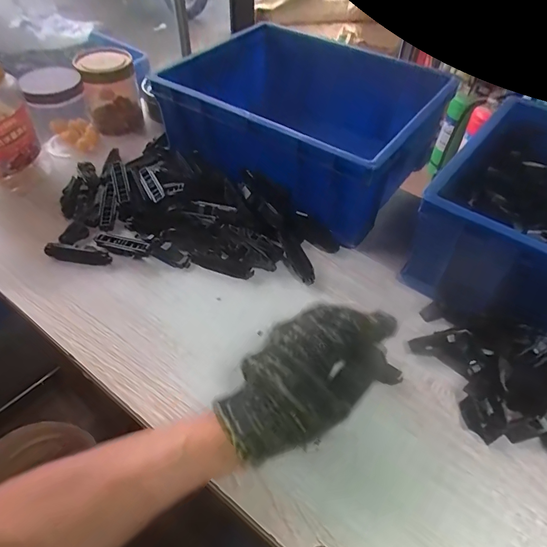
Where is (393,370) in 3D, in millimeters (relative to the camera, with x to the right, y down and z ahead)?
(117, 94, 408)

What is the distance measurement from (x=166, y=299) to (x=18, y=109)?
347 millimetres

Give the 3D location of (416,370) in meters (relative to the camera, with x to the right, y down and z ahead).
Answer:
(0.143, 0.097, 0.420)

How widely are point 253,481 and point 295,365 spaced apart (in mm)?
113

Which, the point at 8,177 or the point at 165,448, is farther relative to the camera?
the point at 8,177

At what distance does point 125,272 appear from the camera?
1.640ft

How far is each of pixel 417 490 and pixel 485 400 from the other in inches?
4.23

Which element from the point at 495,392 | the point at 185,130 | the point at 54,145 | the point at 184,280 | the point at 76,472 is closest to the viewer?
the point at 76,472

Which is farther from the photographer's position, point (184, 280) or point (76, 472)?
point (184, 280)

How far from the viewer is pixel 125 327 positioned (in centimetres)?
45.1

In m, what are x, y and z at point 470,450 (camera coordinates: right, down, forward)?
(0.173, 0.156, 0.369)

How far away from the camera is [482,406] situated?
1.277 feet

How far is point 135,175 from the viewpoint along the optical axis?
1.854 feet

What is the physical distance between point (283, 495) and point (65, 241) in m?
0.379

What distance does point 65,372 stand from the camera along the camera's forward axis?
3.834 feet

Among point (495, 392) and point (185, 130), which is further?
point (185, 130)

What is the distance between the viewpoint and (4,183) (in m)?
0.543

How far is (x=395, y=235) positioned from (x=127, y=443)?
0.399 meters

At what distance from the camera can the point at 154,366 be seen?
0.424m

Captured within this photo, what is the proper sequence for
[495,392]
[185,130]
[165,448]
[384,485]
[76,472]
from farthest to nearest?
[185,130] → [495,392] → [384,485] → [165,448] → [76,472]

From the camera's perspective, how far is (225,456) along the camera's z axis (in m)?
0.320

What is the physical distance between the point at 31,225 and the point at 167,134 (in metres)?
0.241

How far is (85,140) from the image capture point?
682mm
